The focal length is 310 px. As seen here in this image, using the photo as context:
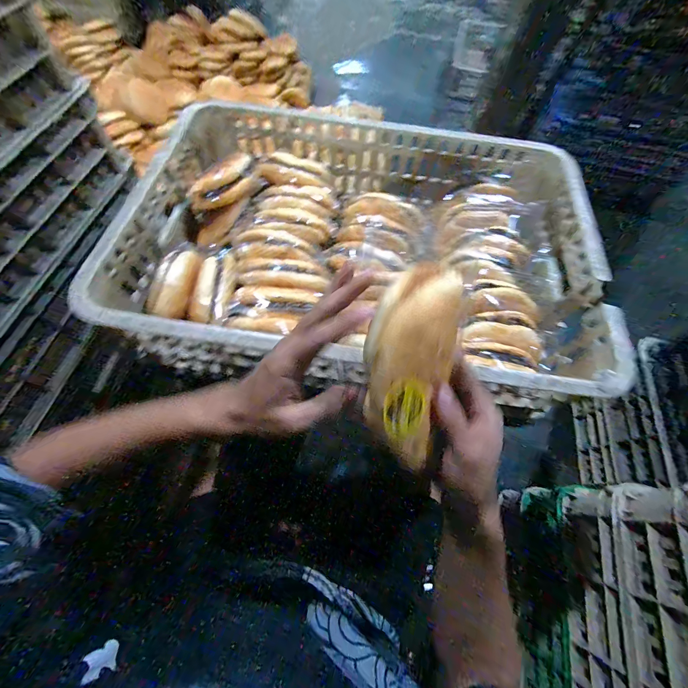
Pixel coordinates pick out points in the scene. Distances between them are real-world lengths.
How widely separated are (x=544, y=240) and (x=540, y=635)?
724 millimetres

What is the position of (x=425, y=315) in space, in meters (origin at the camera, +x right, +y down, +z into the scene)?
(0.056, -0.020, 0.212)

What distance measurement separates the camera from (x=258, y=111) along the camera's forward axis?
1.729ft

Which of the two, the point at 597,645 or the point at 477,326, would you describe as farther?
the point at 597,645

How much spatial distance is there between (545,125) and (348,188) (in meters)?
0.312

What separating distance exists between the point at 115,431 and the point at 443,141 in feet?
1.972

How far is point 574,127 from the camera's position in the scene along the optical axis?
425mm

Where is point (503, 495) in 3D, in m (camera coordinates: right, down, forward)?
(0.438, 0.417, 0.849)

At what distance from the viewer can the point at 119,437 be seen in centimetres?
28.3

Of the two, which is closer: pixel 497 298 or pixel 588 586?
pixel 497 298

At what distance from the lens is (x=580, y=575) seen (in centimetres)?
54.5

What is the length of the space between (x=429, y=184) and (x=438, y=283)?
0.426 metres

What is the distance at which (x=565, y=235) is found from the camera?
450 millimetres

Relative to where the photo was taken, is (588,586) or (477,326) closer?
(477,326)

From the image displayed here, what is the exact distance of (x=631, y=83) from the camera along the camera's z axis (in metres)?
0.368

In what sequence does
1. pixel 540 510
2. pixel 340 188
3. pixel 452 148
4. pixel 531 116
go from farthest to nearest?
1. pixel 540 510
2. pixel 340 188
3. pixel 452 148
4. pixel 531 116

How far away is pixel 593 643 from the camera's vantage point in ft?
1.594

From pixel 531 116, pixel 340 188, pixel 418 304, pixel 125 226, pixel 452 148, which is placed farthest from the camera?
pixel 340 188

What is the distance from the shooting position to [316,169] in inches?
21.39

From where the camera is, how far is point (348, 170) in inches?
21.83

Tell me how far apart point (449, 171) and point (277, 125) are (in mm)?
301

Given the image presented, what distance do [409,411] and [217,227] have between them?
0.444 meters

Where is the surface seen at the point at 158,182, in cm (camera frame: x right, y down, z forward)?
(-25.4, -22.1, 42.1)
